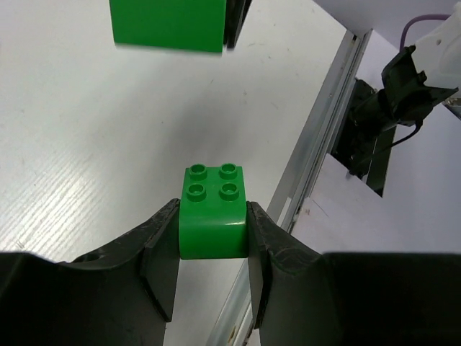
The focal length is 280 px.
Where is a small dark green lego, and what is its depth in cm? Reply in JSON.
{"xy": [213, 201], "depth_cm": 13.6}
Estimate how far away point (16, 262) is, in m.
0.04
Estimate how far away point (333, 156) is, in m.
0.45
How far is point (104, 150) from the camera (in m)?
0.31
